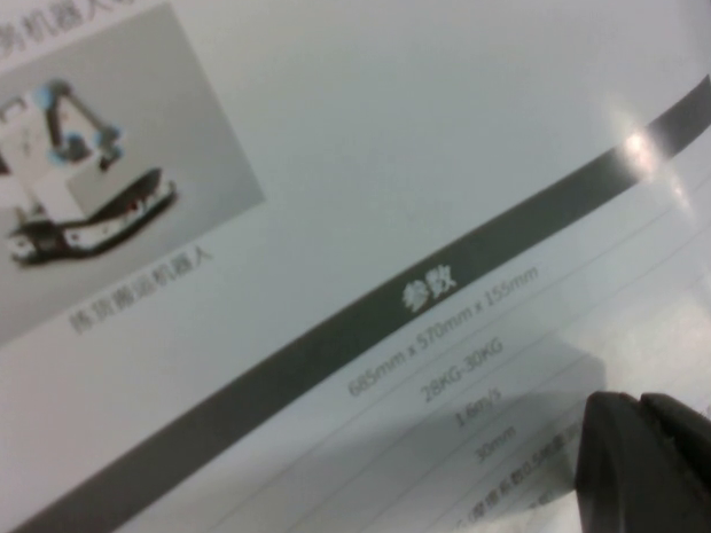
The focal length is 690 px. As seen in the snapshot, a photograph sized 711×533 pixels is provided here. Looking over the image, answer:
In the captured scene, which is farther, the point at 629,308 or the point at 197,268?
the point at 629,308

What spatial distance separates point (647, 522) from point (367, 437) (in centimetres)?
4.1

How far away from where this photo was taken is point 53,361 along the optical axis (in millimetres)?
80

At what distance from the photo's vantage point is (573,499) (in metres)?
0.120

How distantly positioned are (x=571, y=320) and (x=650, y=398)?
0.78 inches

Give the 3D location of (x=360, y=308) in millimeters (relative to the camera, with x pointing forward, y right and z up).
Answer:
(100, 1, -6)

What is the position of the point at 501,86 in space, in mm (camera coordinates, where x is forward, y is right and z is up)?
(110, 23, 28)

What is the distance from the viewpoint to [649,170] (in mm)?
130

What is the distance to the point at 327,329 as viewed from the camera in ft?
0.318

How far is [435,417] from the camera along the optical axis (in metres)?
0.108

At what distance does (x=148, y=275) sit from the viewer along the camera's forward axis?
8.4 centimetres

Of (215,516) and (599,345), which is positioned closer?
(215,516)

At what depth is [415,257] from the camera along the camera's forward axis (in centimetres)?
10.4

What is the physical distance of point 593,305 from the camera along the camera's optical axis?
0.408 feet

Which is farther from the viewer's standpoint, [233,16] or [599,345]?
[599,345]

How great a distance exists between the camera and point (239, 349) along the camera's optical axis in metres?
0.090

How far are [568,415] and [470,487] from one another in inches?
0.95

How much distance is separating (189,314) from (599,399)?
0.064 m

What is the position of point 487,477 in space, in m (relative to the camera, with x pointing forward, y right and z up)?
(0.112, 0.021, -0.034)

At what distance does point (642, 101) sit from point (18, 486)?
116 millimetres
